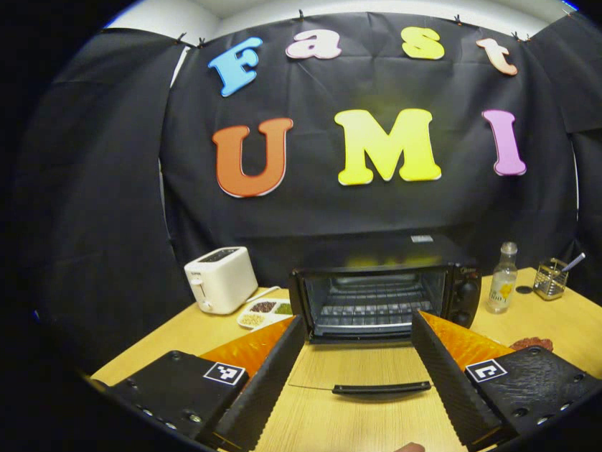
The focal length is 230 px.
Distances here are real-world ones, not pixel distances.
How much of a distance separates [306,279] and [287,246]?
0.35 metres

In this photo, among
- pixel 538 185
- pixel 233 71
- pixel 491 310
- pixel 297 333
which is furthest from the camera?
pixel 233 71

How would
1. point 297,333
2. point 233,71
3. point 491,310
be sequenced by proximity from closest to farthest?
point 297,333
point 491,310
point 233,71

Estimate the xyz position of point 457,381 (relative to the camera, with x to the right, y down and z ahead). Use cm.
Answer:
(5.3, 7.0, 5.2)

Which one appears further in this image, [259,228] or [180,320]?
[259,228]

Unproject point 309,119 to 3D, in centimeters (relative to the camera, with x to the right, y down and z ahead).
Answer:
(1.1, -39.3, 68.2)

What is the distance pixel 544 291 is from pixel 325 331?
52.6cm

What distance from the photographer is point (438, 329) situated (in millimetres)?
100

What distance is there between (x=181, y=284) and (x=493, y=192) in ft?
3.91

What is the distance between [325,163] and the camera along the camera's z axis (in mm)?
676

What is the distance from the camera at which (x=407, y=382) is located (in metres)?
0.25

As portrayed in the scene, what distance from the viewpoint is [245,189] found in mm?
734

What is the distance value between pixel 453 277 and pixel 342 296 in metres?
0.28

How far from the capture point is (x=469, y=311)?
279 mm

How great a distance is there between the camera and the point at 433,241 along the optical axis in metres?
0.42

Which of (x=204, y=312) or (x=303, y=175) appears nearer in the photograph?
(x=204, y=312)

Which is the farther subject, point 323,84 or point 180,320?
point 323,84

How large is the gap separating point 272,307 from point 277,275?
201 mm

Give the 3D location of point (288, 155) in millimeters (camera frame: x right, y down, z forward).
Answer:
(-49, -250, 699)

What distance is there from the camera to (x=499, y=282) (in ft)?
1.04

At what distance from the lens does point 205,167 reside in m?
0.75

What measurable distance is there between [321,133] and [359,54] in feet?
1.31

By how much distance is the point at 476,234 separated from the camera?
568 mm
